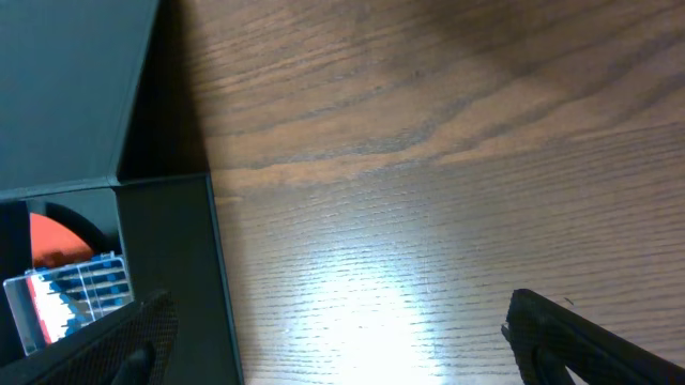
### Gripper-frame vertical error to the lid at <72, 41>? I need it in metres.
0.067 m up

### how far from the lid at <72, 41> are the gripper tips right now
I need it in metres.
0.281 m

